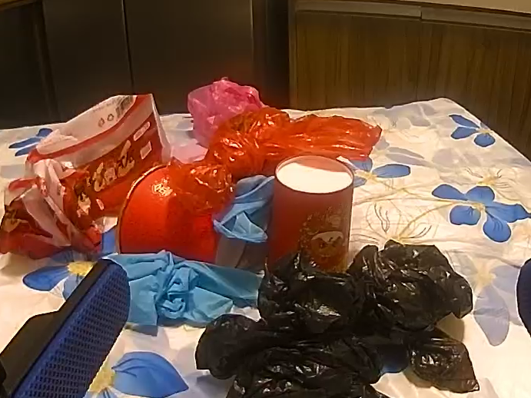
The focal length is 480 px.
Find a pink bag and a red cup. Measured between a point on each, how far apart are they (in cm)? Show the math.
Pink bag: pixel (218, 101), depth ≈ 50.4 cm
Red cup: pixel (313, 190), depth ≈ 29.6 cm
Offset in the image plane ≈ 12.7 cm
Depth offset = 50.4 − 29.6 = 20.8 cm
Total distance = √(offset in the image plane² + depth offset²) = √(12.7² + 20.8²) = 24.4 cm
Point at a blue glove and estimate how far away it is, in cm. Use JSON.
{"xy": [244, 222], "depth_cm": 30.6}
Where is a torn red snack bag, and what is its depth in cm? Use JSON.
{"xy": [91, 153], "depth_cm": 41.8}
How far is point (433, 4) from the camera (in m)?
1.004
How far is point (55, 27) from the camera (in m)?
1.186
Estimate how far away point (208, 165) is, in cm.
32.4
